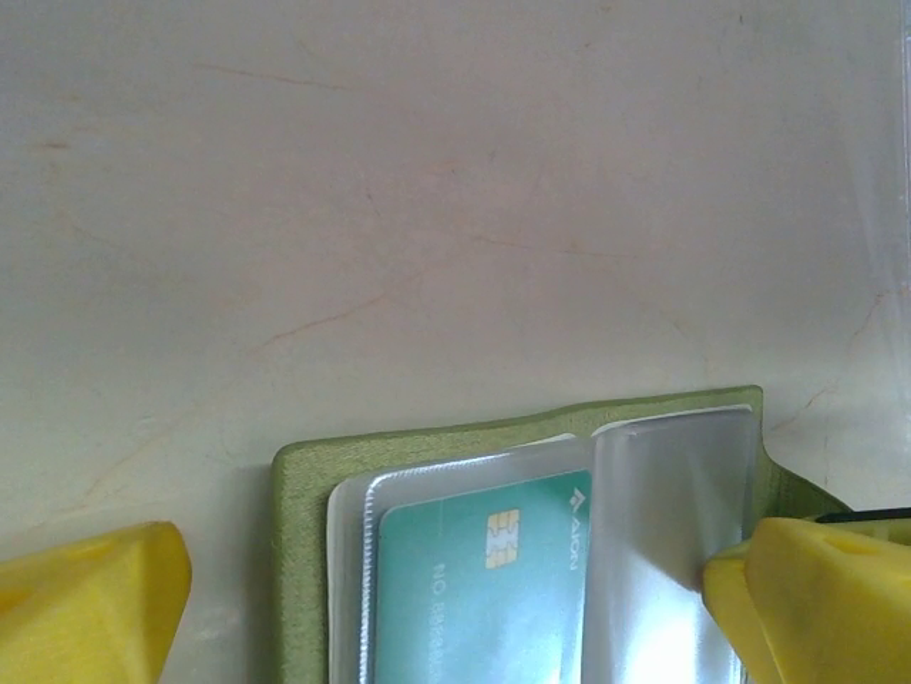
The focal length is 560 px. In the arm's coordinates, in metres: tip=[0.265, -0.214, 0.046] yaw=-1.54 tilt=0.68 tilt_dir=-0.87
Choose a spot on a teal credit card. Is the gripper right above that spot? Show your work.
Teal credit card: pixel (478, 569)
Where the gripper would land: (416, 518)
Gap right in the picture: about 0.014 m
Gap up in the picture: about -0.013 m
Picture right, in the arm's axes = (cos(yaw), sin(yaw)) = (cos(-1.54), sin(-1.54)) = (0.031, -1.000)
Picture up, in the arm's axes = (-sin(yaw), cos(yaw)) = (1.000, 0.031)
Move = gap right * picture right + gap up * picture up = 0.014 * (0.031, -1.000) + (-0.013) * (1.000, 0.031) = (-0.013, -0.014) m
Target = tip + move = (0.265, -0.214) + (-0.013, -0.014) = (0.252, -0.228) m
Distance to move = sqrt((-0.013)^2 + (-0.014)^2) = 0.019 m
Lined up (within 0.02 m)? 0.019 < 0.02, so yes
